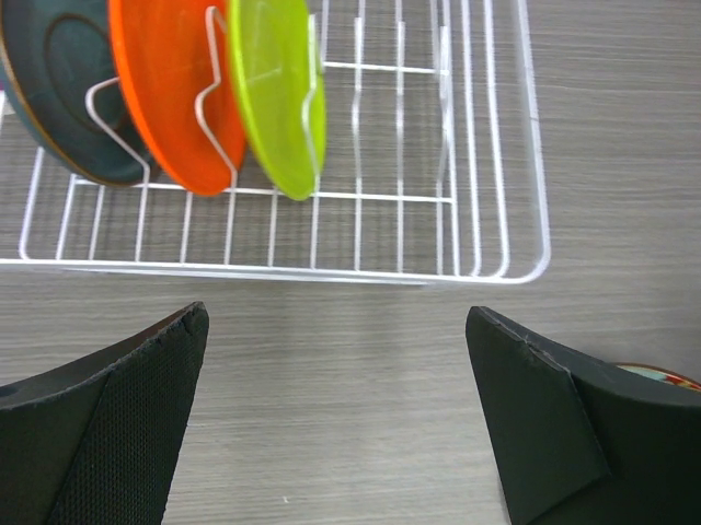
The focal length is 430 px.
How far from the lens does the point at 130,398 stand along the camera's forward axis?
0.311 feet

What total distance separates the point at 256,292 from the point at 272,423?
0.092 metres

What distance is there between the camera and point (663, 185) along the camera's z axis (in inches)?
14.36

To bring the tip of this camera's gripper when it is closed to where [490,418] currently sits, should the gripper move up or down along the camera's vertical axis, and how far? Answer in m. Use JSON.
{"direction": "down", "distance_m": 0.028}

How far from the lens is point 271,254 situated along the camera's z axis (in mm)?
317

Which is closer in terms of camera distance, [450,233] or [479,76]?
[450,233]

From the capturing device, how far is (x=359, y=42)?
0.361 m

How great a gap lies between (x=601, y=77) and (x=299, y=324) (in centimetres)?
34.7

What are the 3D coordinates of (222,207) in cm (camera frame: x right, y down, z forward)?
(-9.7, -4.3, 32.3)

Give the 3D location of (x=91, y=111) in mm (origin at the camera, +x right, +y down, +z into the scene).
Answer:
(-146, -87, 239)

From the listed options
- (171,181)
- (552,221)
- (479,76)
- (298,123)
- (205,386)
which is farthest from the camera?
(479,76)

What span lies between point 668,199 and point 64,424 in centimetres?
43.9

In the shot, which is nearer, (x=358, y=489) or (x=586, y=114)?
(x=358, y=489)

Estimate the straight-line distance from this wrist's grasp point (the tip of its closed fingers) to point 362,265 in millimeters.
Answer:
175

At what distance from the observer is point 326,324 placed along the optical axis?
0.311 m

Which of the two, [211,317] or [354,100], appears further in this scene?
[354,100]

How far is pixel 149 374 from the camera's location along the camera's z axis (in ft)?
0.341

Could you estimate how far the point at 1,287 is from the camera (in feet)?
0.968

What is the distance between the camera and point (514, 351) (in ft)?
0.364

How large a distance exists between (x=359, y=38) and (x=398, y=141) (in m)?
0.098

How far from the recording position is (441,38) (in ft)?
1.235

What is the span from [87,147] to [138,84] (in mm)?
77

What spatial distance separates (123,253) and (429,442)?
0.257 meters

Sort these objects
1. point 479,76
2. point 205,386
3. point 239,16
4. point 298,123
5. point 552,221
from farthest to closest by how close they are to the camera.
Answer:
1. point 479,76
2. point 552,221
3. point 205,386
4. point 298,123
5. point 239,16

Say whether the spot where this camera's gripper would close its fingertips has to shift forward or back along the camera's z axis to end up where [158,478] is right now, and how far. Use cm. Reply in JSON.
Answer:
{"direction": "back", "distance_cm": 4.0}

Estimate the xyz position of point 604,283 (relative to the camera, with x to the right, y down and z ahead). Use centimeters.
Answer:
(20.0, 1.5, 33.9)

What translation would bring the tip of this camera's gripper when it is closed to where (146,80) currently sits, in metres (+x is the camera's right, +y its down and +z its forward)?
(-0.099, -0.111, 0.064)
